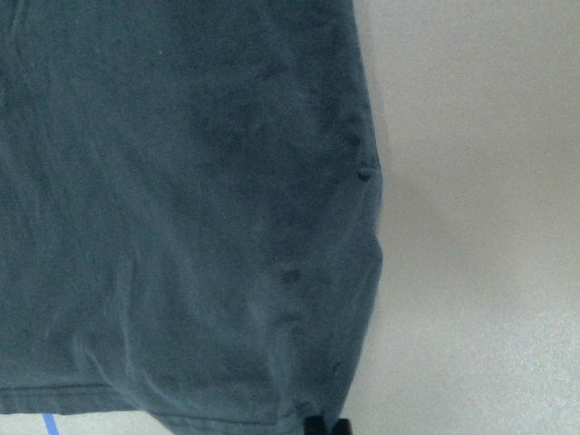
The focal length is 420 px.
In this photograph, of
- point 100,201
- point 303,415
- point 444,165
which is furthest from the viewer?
point 100,201

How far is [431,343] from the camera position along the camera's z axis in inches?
8.95

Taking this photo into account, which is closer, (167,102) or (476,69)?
(476,69)

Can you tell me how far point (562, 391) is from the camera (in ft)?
0.705

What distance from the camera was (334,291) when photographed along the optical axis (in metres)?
0.212

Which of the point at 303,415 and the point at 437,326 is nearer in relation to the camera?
the point at 303,415

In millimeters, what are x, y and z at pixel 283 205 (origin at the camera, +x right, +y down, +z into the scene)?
(-4, -6, 226)

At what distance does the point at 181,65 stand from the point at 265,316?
0.144 m

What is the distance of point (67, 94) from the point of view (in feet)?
0.811

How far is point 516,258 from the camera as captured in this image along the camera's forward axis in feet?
0.680

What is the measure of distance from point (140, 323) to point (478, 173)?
0.705 ft

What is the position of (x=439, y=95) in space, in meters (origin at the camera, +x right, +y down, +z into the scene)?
(0.071, -0.058, 0.201)

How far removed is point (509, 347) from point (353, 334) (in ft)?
0.284

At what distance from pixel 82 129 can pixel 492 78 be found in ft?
0.737

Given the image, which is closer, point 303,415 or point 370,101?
point 303,415

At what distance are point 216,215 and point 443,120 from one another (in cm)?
12.9

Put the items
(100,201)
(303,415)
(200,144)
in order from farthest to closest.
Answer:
(100,201) → (200,144) → (303,415)

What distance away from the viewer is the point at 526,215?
0.662ft

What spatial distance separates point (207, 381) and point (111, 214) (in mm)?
117

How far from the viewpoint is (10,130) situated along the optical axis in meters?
0.264

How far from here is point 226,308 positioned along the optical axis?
0.244 meters

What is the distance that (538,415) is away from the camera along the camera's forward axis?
0.724ft

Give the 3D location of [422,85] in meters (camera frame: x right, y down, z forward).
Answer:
(0.063, -0.063, 0.202)
